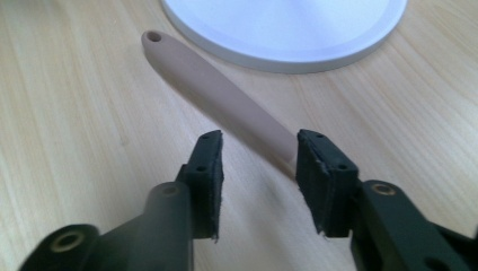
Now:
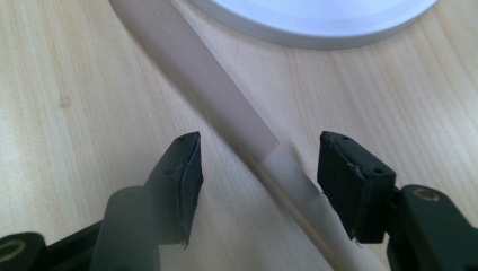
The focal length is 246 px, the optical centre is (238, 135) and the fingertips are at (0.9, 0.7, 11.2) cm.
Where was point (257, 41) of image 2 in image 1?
[266, 73]
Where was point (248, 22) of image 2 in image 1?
[258, 59]
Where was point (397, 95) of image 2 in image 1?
[386, 97]
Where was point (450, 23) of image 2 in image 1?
[412, 38]
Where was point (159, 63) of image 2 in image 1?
[194, 101]
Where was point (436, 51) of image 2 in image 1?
[408, 60]
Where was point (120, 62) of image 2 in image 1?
[163, 105]
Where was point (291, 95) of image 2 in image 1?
[301, 109]
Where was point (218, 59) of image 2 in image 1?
[240, 88]
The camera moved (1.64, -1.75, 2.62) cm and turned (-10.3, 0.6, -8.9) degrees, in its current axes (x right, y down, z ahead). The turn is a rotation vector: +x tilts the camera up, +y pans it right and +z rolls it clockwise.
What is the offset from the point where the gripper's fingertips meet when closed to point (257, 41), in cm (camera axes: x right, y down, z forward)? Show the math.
Same point in image 1: (266, 73)
Lens distortion: small
With the camera's turn undone = (266, 73) rotated by (10.3, -0.6, 8.9) degrees = (278, 29)
Parallax in x = 278 - 257 = 21 px
Pixels from centre = 278 - 238 = 40 px
Depth = (focal length * move right - pixels from centre * move ahead) / parallax = (246 * 1.64 - 40 * 2.62) / 21 = (403.44 - 104.8) / 21 = 298.64 / 21 = 14.2 cm
Right of the camera = (x - centre x) * depth / focal length = (257 - 238) * 14.2 / 246 = 1.1 cm
Down from the camera = (y - centre y) * depth / focal length = (41 - 135) * 14.2 / 246 = -5.4 cm
Offset = (right, down, depth) - fingertips = (1.1, -5.4, 14.2) - (0.9, 0.7, 11.2) = (0.2, -6.1, 3.0) cm
Would the fingertips close on that exact spot? no
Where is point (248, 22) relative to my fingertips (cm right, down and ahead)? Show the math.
Same point in image 1: (258, 59)
Lens distortion: small
With the camera's turn undone = (258, 59) rotated by (10.3, -0.6, 8.9) degrees = (273, 12)
Parallax in x = 273 - 248 = 25 px
Pixels from centre = 273 - 238 = 35 px
Depth = (focal length * move right - pixels from centre * move ahead) / parallax = (246 * 1.64 - 35 * 2.62) / 25 = (403.44 - 91.7) / 25 = 311.74 / 25 = 12.5 cm
Right of the camera = (x - centre x) * depth / focal length = (248 - 238) * 12.5 / 246 = 0.5 cm
Down from the camera = (y - centre y) * depth / focal length = (22 - 135) * 12.5 / 246 = -5.7 cm
Offset = (right, down, depth) - fingertips = (0.5, -5.7, 12.5) - (0.9, 0.7, 11.2) = (-0.4, -6.4, 1.3) cm
Would the fingertips close on that exact spot? no
